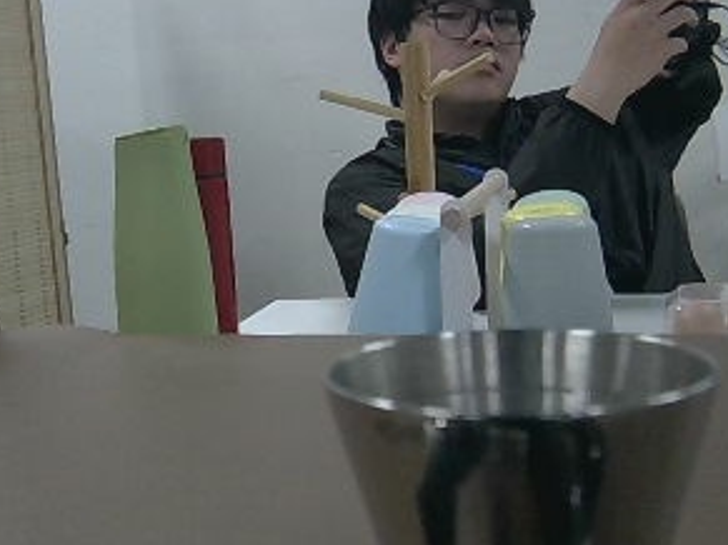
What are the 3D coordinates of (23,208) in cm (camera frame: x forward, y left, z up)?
(184.0, 54.7, 10.3)

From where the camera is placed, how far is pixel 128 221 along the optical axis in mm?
784

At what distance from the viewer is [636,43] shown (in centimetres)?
127.8

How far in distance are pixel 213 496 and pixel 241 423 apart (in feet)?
0.312

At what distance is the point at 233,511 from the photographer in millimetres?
428

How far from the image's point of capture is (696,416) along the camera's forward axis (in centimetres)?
13.3

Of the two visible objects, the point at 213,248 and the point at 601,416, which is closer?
the point at 601,416

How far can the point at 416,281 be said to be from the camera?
764mm

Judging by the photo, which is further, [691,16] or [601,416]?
[691,16]

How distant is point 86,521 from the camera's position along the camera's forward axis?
0.423 meters

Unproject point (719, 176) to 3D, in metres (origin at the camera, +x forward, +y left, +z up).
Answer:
(2.397, -0.711, 0.194)

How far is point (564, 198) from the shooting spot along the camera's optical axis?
34.55 inches

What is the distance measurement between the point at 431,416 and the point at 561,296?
63.1 cm

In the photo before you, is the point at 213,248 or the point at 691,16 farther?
the point at 691,16

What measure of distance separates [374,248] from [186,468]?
13.00 inches

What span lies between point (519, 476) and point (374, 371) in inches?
1.45

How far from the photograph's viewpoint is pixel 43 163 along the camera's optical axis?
6.202ft

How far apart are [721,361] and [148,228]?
1.236 feet

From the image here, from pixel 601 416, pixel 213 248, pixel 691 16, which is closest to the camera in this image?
pixel 601 416

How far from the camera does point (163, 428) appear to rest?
53.5 cm

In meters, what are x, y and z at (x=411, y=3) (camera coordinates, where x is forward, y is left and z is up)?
(1.386, -0.055, 0.318)

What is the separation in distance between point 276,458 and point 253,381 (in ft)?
0.436

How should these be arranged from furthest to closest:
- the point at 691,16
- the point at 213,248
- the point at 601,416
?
the point at 691,16 > the point at 213,248 > the point at 601,416
